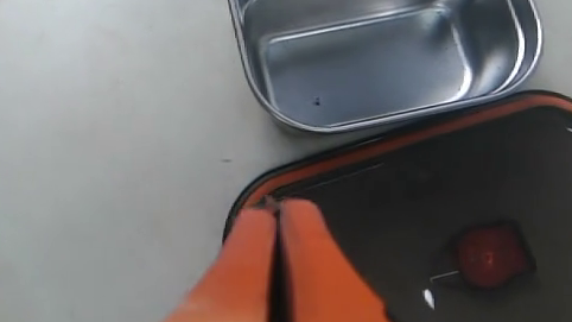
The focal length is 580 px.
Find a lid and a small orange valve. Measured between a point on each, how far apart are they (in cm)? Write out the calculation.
Lid: at (569, 185), depth ≈ 33.2 cm
Small orange valve: at (490, 257), depth ≈ 31.1 cm
Gap in the image plane ≈ 6.2 cm
Depth gap = 33.2 - 31.1 = 2.1 cm
Straight-line distance = sqrt(gap in the image plane^2 + depth gap^2) = sqrt(6.2^2 + 2.1^2) = 6.5 cm
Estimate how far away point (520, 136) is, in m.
0.340
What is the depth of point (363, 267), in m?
0.314
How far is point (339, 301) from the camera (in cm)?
8.0
